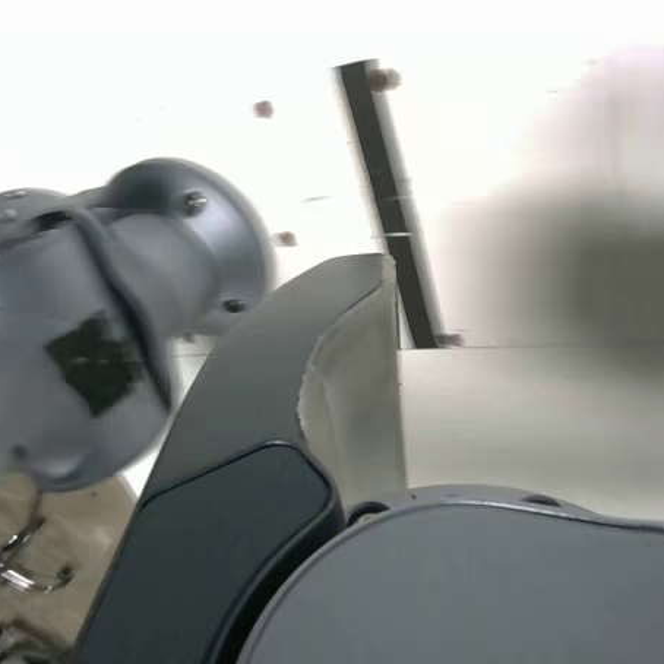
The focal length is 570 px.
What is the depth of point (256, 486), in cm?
6.9
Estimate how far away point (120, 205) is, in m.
0.29
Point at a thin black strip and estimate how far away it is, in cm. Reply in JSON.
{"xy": [369, 108], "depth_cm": 25.4}
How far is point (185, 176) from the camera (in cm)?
28.8
